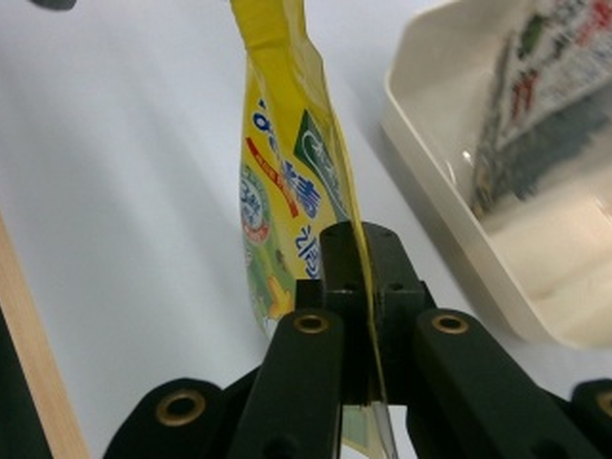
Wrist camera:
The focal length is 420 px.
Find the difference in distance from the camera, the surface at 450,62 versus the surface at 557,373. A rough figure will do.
5cm.
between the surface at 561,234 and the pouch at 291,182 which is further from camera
The surface at 561,234.
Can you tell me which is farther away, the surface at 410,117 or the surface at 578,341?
The surface at 410,117.
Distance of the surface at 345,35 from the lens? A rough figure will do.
37cm.
